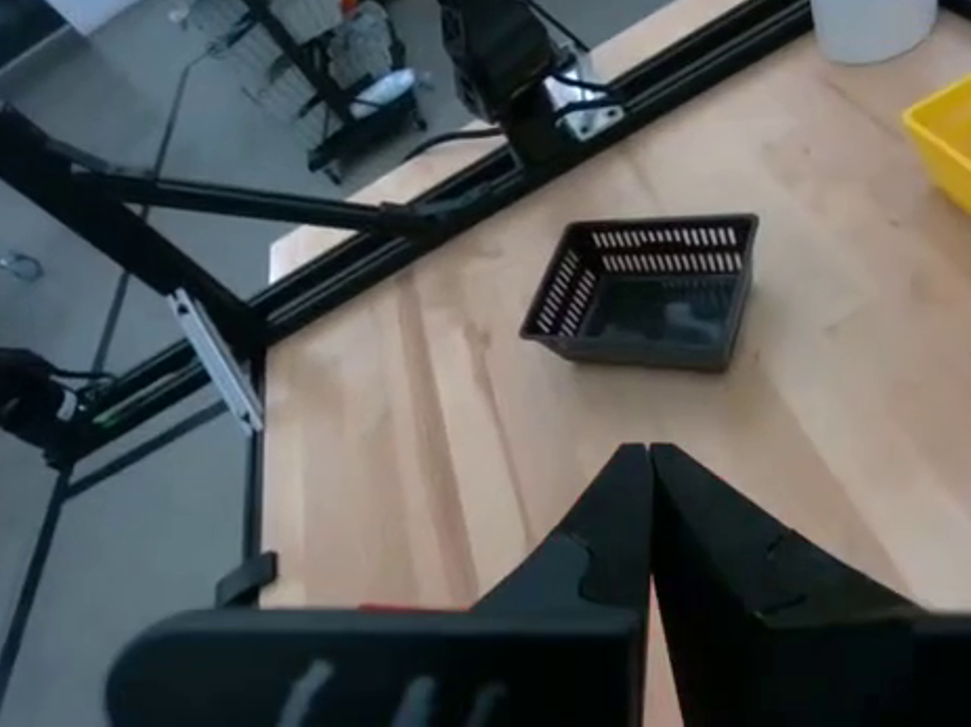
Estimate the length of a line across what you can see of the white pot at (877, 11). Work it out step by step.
Actual size ≈ 9.4 cm
Edges: (814, 18), (934, 18)
Size in pixels = 934 - 814 = 120 px
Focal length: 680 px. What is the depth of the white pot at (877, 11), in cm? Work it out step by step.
Distance = focal length * actual size / size in pixels = 680 * 9.4 / 120 = 53.3 cm
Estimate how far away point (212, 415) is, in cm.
218.8
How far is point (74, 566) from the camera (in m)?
2.041
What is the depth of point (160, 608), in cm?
178.6
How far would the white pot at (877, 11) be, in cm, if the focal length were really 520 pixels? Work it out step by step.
Distance = focal length * actual size / size in pixels = 520 * 9.4 / 120 = 40.7 cm
